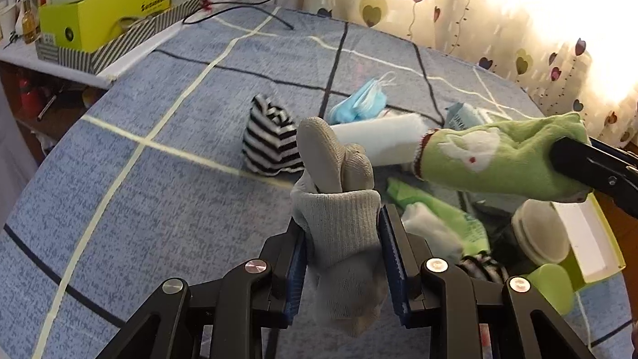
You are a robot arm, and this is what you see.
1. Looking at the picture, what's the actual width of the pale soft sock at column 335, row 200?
2.7 centimeters
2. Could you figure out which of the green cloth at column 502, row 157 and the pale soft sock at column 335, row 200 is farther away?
the green cloth
